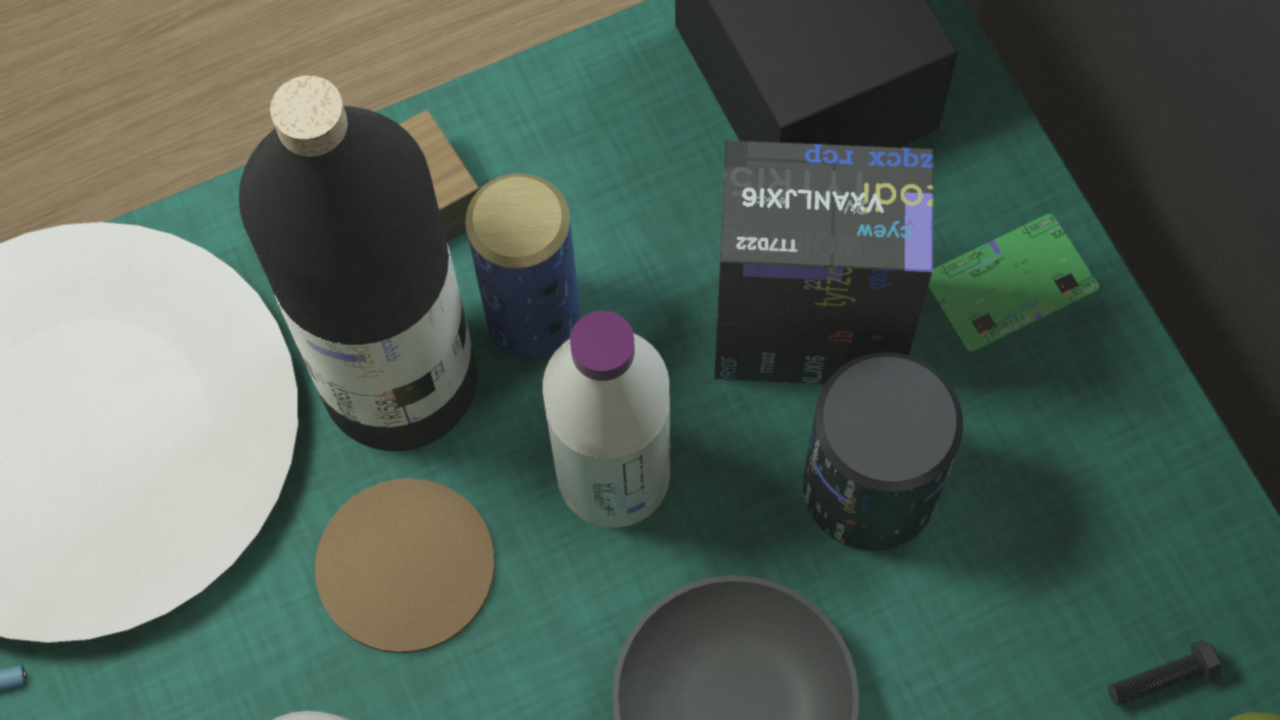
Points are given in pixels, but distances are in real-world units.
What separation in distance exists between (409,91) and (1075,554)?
4.316 feet

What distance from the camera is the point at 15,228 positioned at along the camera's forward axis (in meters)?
2.204

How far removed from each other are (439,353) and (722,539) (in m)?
0.190

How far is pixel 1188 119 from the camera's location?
1195mm

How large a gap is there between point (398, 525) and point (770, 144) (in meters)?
0.292

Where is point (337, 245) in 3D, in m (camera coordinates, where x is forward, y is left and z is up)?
(0.906, 0.134, 0.051)

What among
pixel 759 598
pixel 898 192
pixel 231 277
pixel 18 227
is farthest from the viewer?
pixel 18 227

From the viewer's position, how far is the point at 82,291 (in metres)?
1.162

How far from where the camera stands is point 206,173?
222.5cm

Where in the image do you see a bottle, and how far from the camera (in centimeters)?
(609,421), 98.0 centimeters

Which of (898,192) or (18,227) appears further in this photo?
(18,227)

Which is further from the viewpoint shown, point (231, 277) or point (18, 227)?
point (18, 227)

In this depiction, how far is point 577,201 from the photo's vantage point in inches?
46.79

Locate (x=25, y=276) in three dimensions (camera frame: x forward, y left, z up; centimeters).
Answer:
(116.0, 34.7, 4.7)

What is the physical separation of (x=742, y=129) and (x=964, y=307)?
163 millimetres

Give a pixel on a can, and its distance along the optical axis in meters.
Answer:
(881, 450), 1.012 meters

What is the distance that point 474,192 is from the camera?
114.6 centimetres

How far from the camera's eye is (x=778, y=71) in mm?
1115

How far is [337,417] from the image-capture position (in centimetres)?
111.4
